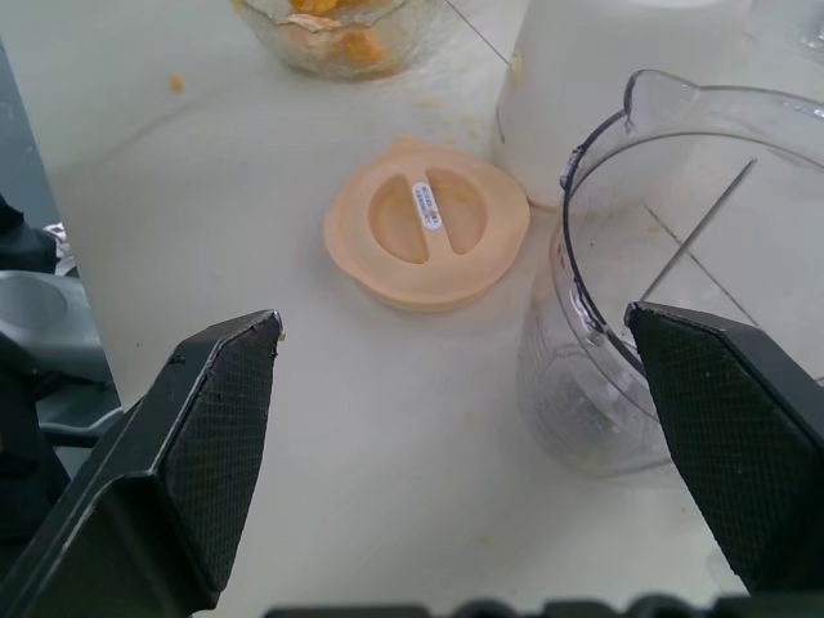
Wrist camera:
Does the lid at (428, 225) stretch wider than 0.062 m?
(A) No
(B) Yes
B
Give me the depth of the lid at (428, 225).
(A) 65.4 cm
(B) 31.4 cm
B
